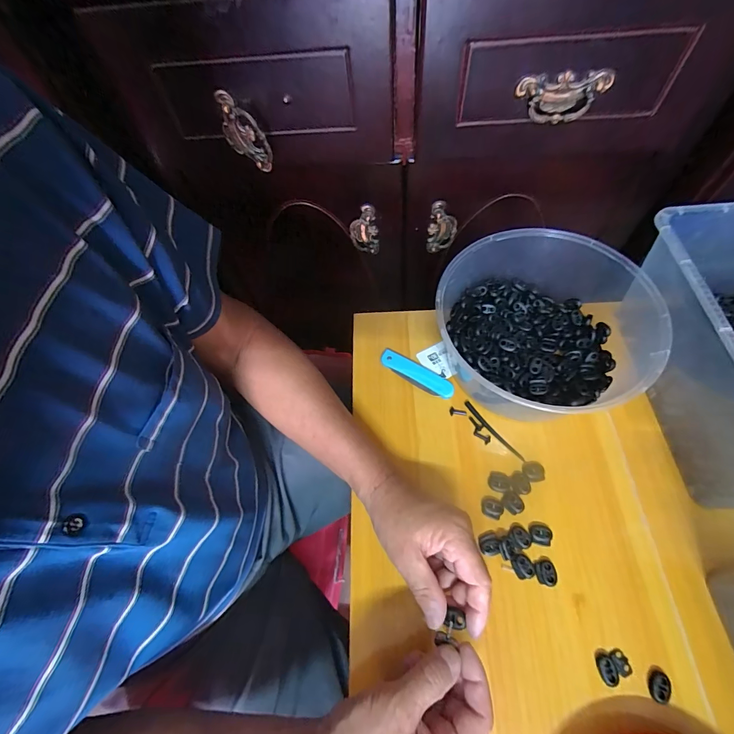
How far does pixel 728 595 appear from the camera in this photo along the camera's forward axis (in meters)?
0.33

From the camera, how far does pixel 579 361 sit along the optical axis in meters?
0.43

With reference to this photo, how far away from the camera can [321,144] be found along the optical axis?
0.43 m

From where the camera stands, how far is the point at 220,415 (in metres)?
0.35

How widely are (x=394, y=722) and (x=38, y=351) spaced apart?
31.8 centimetres

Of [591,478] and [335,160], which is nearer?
[591,478]

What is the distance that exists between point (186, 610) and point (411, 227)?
523 mm

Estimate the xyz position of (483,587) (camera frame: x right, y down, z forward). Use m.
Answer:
(0.093, 0.176, 0.293)

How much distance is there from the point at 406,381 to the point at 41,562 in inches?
13.91

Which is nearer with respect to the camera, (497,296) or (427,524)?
(427,524)

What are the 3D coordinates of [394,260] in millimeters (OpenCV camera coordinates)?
(46, -177, 608)

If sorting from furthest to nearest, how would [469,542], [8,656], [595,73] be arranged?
[595,73]
[469,542]
[8,656]

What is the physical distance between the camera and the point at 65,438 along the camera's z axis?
0.670 feet

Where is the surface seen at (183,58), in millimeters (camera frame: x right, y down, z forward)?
(-179, -299, 356)

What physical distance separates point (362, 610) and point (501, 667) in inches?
5.15

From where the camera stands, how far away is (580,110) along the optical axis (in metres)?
0.37

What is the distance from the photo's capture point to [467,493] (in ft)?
1.29

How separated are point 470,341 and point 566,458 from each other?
164mm

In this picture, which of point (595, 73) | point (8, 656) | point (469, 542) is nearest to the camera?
point (8, 656)

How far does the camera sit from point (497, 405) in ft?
1.41

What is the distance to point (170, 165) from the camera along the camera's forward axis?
48.1 cm

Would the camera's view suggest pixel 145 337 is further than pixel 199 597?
No

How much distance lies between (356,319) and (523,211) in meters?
0.27
